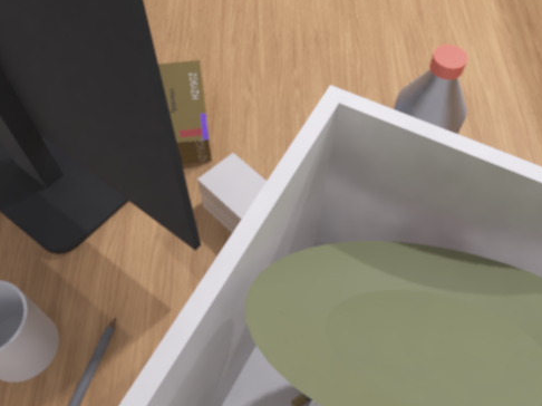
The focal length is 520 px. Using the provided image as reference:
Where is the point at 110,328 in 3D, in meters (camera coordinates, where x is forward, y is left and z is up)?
(0.526, 0.164, -0.129)

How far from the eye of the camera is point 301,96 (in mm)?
719

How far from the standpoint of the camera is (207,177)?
1.890 ft

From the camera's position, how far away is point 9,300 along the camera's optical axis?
511 mm

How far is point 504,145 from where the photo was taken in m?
0.674

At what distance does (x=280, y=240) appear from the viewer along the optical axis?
42.4 centimetres

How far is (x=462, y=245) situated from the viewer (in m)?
0.470

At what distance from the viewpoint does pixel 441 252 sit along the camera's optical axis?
0.421m

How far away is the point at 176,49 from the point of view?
767mm

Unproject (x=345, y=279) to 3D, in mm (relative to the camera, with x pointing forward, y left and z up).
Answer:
(387, -56, -58)
